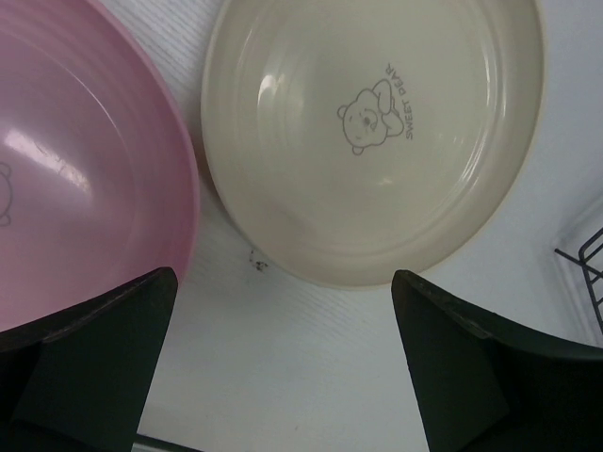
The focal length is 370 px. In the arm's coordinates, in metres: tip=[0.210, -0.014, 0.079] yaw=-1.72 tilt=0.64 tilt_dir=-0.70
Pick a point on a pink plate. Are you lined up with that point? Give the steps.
Pink plate: at (75, 169)
Spot straight below the gripper: (255, 236)
Gap right in the picture ≈ -0.079 m
Gap up in the picture ≈ 0.036 m
Picture right, in the arm's axes = (cos(yaw), sin(yaw)) = (cos(-1.72), sin(-1.72)) = (-0.149, -0.989)
Picture up, in the arm's axes = (-sin(yaw), cos(yaw)) = (0.989, -0.149)
Move = gap right × picture right + gap up × picture up = -0.079 × (-0.149, -0.989) + 0.036 × (0.989, -0.149) = (0.047, 0.073) m
Goal = tip + move = (0.210, -0.014) + (0.047, 0.073) = (0.257, 0.059) m
Distance to move = √(0.047² + 0.073²) = 0.087 m
Lined up (within 0.02 m)? 0.087 ≥ 0.02, so no
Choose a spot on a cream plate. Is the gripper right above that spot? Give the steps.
Cream plate: at (377, 132)
Spot straight below the gripper: (255, 236)
Gap right in the picture ≈ 0.078 m
Gap up in the picture ≈ 0.048 m
Picture right, in the arm's axes = (cos(yaw), sin(yaw)) = (cos(-1.72), sin(-1.72)) = (-0.149, -0.989)
Picture up, in the arm's axes = (-sin(yaw), cos(yaw)) = (0.989, -0.149)
Move = gap right × picture right + gap up × picture up = 0.078 × (-0.149, -0.989) + 0.048 × (0.989, -0.149) = (0.036, -0.084) m
Goal = tip + move = (0.210, -0.014) + (0.036, -0.084) = (0.246, -0.098) m
Distance to move = √(0.036² + (-0.084)²) = 0.091 m
Lined up (within 0.02 m)? 0.091 ≥ 0.02, so no
